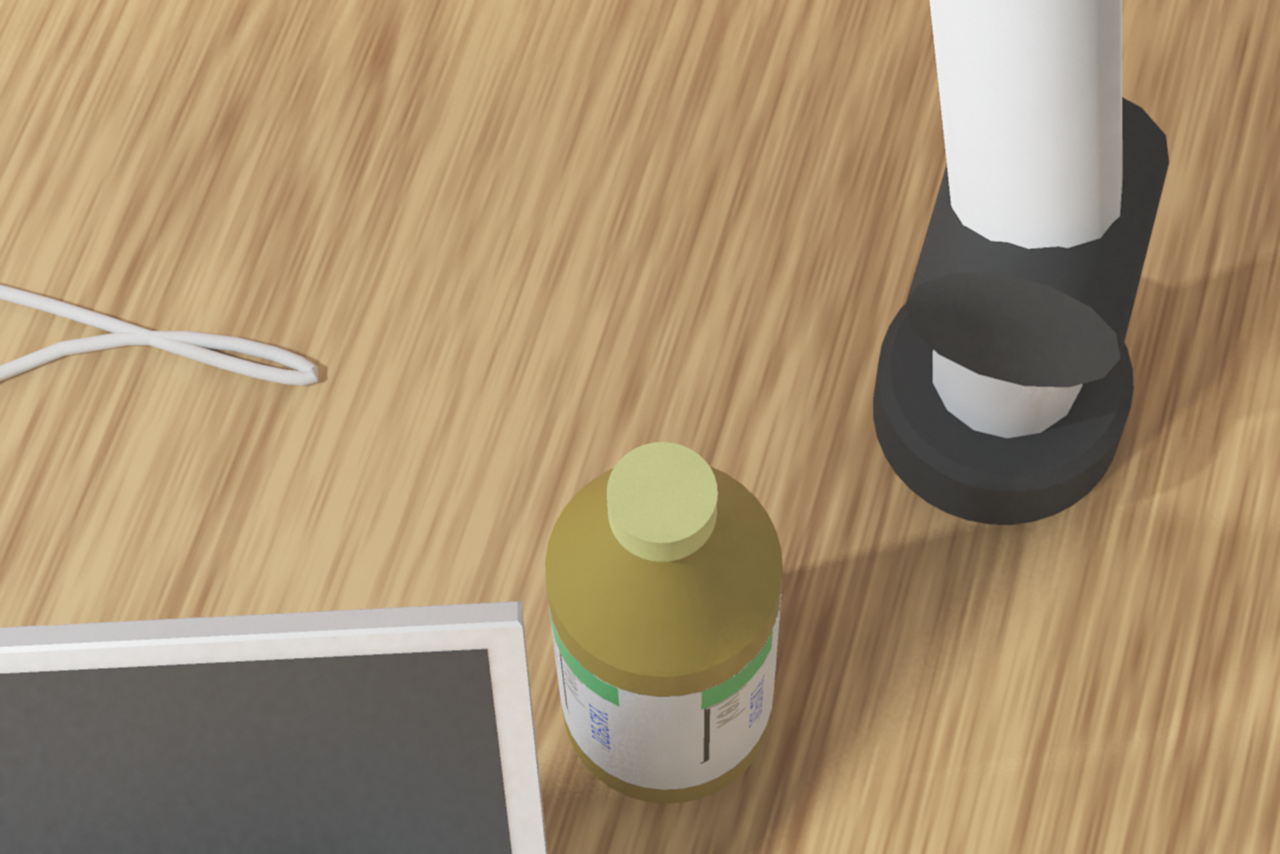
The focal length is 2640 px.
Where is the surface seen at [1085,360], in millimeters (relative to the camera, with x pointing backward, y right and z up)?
(-784, 132, 20)

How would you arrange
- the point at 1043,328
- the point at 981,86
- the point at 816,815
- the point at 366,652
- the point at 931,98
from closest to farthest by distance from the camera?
the point at 366,652 → the point at 981,86 → the point at 1043,328 → the point at 816,815 → the point at 931,98

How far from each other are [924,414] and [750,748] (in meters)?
0.125

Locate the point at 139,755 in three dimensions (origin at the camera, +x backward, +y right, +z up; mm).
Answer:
(-680, -129, -85)

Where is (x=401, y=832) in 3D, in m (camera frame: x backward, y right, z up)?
(-0.710, -0.064, -0.109)

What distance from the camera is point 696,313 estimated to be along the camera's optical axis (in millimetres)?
929

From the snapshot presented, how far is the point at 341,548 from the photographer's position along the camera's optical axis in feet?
2.927

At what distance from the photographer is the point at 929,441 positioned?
34.13 inches

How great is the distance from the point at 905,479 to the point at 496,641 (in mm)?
273

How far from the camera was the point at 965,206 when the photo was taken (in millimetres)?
759

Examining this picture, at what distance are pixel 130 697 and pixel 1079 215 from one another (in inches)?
11.63

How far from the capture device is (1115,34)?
69.2 centimetres

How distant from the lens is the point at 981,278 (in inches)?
29.91

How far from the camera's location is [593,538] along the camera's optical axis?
2.430 ft

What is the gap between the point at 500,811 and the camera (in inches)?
27.75

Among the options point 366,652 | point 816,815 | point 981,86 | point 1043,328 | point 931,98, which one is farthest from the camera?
point 931,98

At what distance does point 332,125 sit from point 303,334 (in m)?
0.087

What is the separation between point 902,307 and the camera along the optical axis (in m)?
0.893

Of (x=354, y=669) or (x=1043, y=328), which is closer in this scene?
(x=354, y=669)

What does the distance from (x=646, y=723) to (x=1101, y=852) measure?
0.163 metres

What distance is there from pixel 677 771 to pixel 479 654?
0.600ft

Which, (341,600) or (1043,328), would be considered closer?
(1043,328)

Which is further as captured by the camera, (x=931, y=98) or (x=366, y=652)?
(x=931, y=98)
